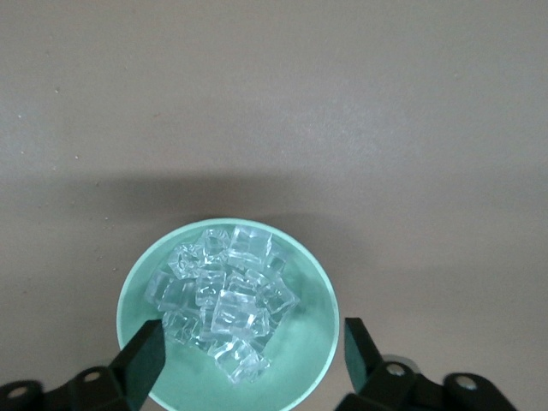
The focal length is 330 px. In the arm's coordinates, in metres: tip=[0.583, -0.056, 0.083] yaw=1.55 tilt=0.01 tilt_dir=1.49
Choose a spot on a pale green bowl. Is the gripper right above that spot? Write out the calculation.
Pale green bowl: at (191, 384)
Going straight down, the gripper lands at: (258, 281)
Gap right in the picture ≈ -0.049 m
Gap up in the picture ≈ -0.072 m
Picture right, in the arm's axes = (cos(yaw), sin(yaw)) = (cos(1.55), sin(1.55)) = (0.021, 1.000)
Picture up, in the arm's axes = (-sin(yaw), cos(yaw)) = (-1.000, 0.021)
Move = gap right · picture right + gap up · picture up = -0.049 · (0.021, 1.000) + (-0.072) · (-1.000, 0.021) = (0.071, -0.051) m
Goal = tip + move = (0.583, -0.056) + (0.071, -0.051) = (0.654, -0.107) m
Length of the move = √(0.071² + (-0.051)²) = 0.087 m
Lined up (within 0.02 m)? 0.087 ≥ 0.02, so no
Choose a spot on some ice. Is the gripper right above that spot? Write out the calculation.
Ice: at (250, 246)
Going straight down, the gripper lands at: (258, 281)
Gap right in the picture ≈ -0.005 m
Gap up in the picture ≈ 0.028 m
Picture right, in the arm's axes = (cos(yaw), sin(yaw)) = (cos(1.55), sin(1.55)) = (0.021, 1.000)
Picture up, in the arm's axes = (-sin(yaw), cos(yaw)) = (-1.000, 0.021)
Move = gap right · picture right + gap up · picture up = -0.005 · (0.021, 1.000) + 0.028 · (-1.000, 0.021) = (-0.028, -0.004) m
Goal = tip + move = (0.583, -0.056) + (-0.028, -0.004) = (0.555, -0.060) m
Length of the move = √((-0.028)² + (-0.004)²) = 0.028 m
Lined up (within 0.02 m)? 0.028 ≥ 0.02, so no
